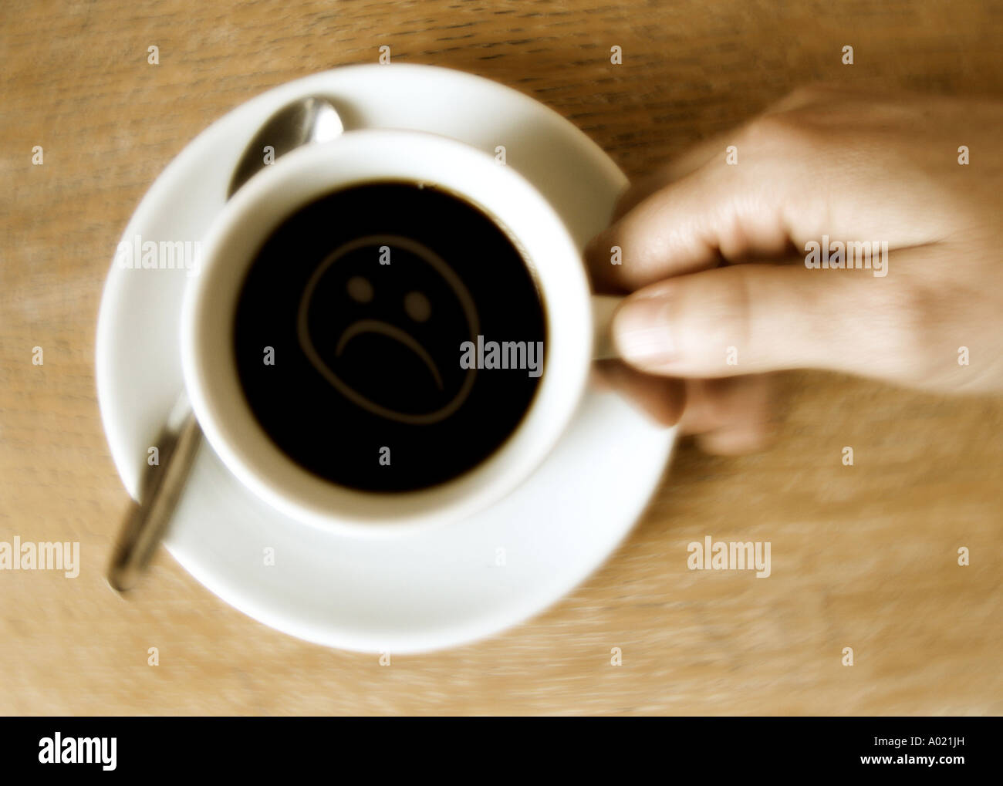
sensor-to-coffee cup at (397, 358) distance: 28.5cm
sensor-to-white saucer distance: 27.3cm
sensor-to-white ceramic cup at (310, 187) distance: 26.5cm
